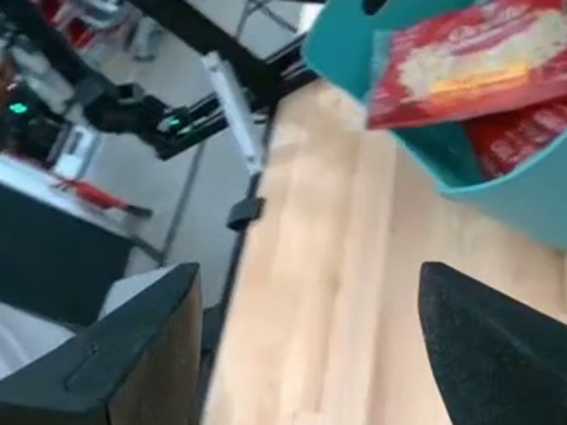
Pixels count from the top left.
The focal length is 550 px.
Operator: Give me the depth of the spot at pixel (239, 310). (in cm) Leave out the unit.
Robot: 55.6
Operator: What's the range from the camera to the spot at pixel (7, 201)? (in cm) Leave out the unit.
Robot: 250.5
Operator: What's the depth of the spot at pixel (179, 318) in this frame? (in cm) Leave out the unit.
Robot: 8.4
Operator: Need the farther of the spot at pixel (399, 77) and the spot at pixel (322, 138) from the camera.
Robot: spot at pixel (322, 138)
Operator: What's the distance between the spot at pixel (7, 201) and the spot at pixel (239, 310)? (in cm) Leave out the unit.
Robot: 231.5
Operator: Along the viewing direction, how far away is the spot at pixel (63, 351)? (in cm) Leave out the unit.
Robot: 6.9
